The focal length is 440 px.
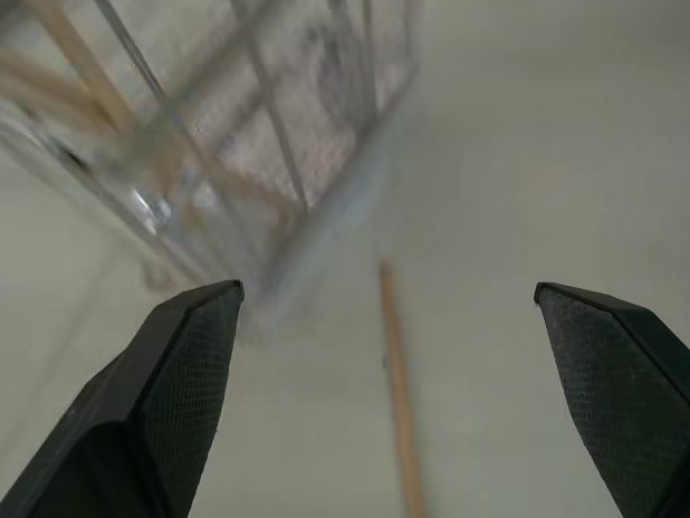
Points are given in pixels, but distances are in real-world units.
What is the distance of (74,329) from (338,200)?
6.24 inches

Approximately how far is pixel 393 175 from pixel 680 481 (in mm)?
210

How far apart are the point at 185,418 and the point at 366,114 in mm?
233

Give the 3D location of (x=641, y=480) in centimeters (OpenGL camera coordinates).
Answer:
(4.5, -3.4, -6.6)

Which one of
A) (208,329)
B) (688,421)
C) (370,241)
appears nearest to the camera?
(688,421)

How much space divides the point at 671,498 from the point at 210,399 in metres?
0.07

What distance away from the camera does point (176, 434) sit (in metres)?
0.07

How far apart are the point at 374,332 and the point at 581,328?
13.4cm

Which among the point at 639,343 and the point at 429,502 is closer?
the point at 639,343

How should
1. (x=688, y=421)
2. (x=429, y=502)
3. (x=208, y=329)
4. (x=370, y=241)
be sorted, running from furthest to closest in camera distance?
(x=370, y=241)
(x=429, y=502)
(x=208, y=329)
(x=688, y=421)

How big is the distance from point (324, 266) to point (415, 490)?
11.3 cm

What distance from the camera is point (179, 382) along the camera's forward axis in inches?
2.67

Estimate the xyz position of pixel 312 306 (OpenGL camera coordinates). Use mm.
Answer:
(-17, -24, -224)

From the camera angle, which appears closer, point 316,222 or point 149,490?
point 149,490

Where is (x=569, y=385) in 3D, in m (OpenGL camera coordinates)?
(0.047, -0.026, -0.091)

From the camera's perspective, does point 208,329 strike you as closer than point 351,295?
Yes

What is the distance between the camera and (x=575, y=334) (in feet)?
0.29

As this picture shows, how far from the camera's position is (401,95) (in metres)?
0.27

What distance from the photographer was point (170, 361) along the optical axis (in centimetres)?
6.6

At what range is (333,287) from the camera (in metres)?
0.23

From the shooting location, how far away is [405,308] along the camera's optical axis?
21.6 centimetres

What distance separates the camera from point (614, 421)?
0.242 ft

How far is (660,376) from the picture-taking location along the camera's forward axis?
0.06 meters
